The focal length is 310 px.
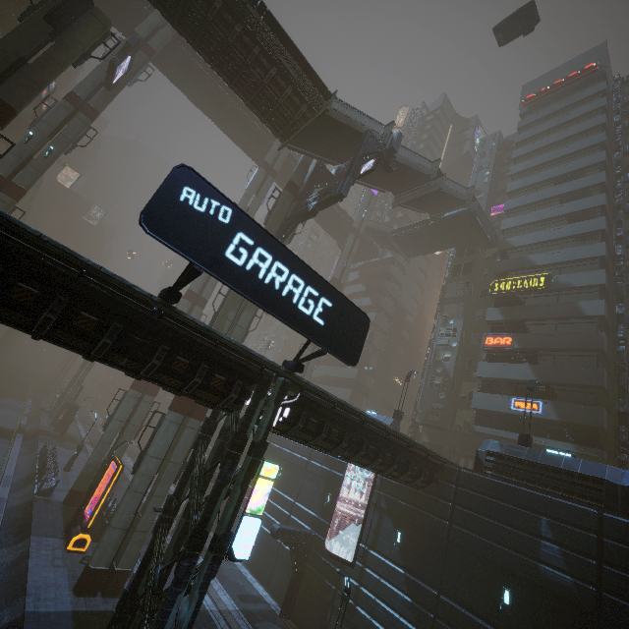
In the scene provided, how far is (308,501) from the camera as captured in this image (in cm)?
2419

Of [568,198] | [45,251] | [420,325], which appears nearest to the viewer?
[45,251]

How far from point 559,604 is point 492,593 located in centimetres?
259

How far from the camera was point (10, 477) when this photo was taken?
25469 millimetres

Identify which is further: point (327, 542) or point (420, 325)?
point (420, 325)

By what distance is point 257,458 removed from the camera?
37.0 ft

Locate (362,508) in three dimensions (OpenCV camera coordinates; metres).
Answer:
(3.17, 12.91, 20.92)

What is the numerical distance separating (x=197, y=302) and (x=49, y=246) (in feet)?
77.6

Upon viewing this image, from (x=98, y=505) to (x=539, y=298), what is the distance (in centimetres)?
3827

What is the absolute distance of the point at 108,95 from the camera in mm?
26844

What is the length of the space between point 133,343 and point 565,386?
2992 centimetres

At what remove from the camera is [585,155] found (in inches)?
1334

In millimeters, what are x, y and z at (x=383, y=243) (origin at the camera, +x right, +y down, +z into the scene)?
(10520, -10818, 47750)

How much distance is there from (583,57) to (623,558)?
186ft

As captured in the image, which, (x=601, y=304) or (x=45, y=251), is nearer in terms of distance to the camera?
(x=45, y=251)

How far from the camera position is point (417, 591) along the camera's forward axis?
16375 millimetres

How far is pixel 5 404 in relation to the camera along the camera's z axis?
5175cm

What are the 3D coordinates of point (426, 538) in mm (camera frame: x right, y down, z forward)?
(6207, 12441, 17500)

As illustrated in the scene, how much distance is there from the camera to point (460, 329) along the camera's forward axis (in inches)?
1379

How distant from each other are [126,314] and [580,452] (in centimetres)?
2886

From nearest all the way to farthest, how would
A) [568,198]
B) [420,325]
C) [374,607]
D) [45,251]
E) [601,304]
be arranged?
1. [45,251]
2. [374,607]
3. [601,304]
4. [568,198]
5. [420,325]

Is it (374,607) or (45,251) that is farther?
(374,607)

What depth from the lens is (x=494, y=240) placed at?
119 feet
